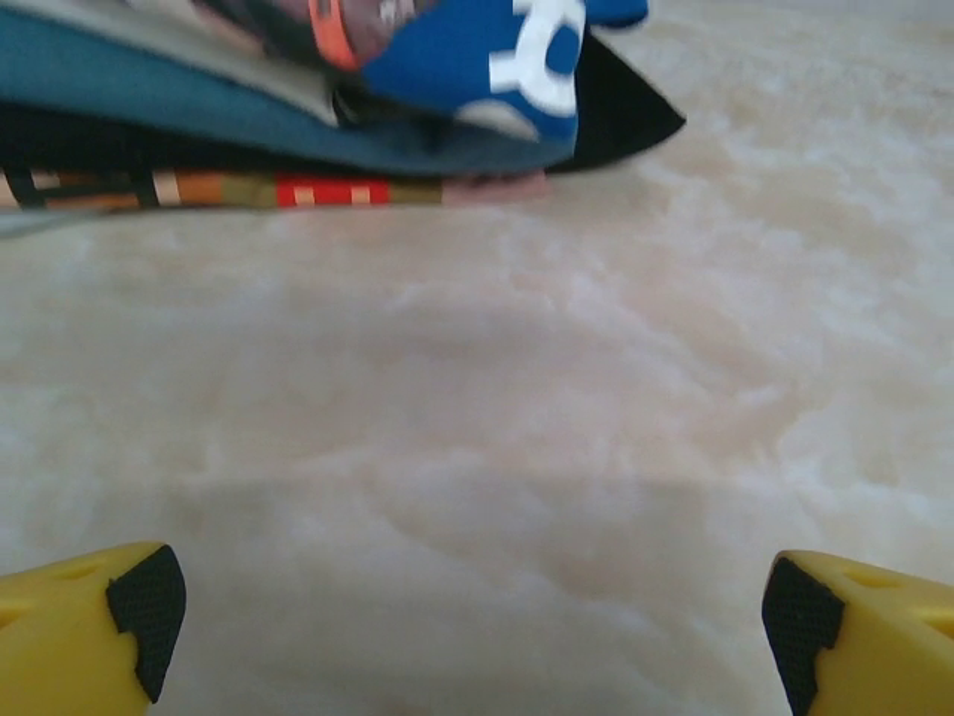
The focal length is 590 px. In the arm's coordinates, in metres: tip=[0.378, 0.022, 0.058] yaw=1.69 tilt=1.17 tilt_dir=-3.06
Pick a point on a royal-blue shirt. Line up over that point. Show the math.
Royal-blue shirt: pixel (477, 60)
Where the gripper would land: (451, 658)
Gap right in the image ≈ -0.002 m
Gap up in the image ≈ 0.109 m
Image right, in the arm's axes = (cos(yaw), sin(yaw)) = (cos(1.69), sin(1.69)) = (-0.119, 0.993)
Image up, in the arm's axes = (-sin(yaw), cos(yaw)) = (-0.993, -0.119)
Move = gap right · image right + gap up · image up = -0.002 · (-0.119, 0.993) + 0.109 · (-0.993, -0.119) = (-0.108, -0.015) m
Goal = tip + move = (0.378, 0.022) + (-0.108, -0.015) = (0.270, 0.007) m
Length of the move = √((-0.108)² + (-0.015)²) = 0.109 m
Already lined up (within 0.02 m)? 0.109 ≥ 0.02, so no
